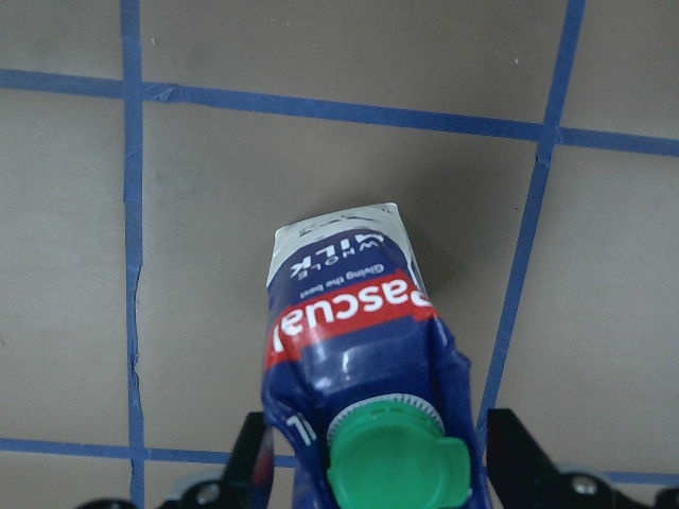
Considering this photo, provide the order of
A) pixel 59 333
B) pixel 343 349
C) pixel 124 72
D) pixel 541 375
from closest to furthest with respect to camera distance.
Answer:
pixel 343 349 < pixel 124 72 < pixel 59 333 < pixel 541 375

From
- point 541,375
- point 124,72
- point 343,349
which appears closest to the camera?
point 343,349

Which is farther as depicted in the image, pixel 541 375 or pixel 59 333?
pixel 541 375

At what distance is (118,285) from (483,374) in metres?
0.245

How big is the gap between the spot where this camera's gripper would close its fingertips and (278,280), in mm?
64

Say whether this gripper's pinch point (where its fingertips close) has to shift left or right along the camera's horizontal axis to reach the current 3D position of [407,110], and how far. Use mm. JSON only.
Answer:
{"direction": "right", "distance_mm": 25}

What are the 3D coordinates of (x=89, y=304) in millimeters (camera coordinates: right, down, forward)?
(-161, 34, 307)

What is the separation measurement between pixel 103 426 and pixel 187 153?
0.198 metres

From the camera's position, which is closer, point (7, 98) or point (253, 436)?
point (253, 436)

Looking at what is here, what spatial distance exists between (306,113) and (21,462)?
0.310 m

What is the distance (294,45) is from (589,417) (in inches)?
12.49

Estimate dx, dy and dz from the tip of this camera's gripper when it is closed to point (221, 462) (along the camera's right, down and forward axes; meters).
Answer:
(-0.099, 0.090, 0.187)

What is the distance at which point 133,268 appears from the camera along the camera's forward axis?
0.988 ft

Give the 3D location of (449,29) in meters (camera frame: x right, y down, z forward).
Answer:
(0.057, -0.122, 0.268)

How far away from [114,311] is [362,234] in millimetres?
207

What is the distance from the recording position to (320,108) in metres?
0.277

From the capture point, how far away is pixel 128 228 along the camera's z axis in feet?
0.962

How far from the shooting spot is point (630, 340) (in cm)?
33.1

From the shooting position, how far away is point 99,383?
1.060ft

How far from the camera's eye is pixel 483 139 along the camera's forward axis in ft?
0.940

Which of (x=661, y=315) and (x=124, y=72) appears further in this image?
(x=661, y=315)

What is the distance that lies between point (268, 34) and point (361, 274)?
0.177 m

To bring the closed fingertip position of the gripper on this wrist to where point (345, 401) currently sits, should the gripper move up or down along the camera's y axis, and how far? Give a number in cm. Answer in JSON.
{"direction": "up", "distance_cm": 2.0}

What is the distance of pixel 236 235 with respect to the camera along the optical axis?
0.298 meters

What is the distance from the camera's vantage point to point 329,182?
0.952 feet

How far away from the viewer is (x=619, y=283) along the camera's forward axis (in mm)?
318

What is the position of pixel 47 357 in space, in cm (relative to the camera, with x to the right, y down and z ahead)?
(-19.3, 6.9, 31.6)
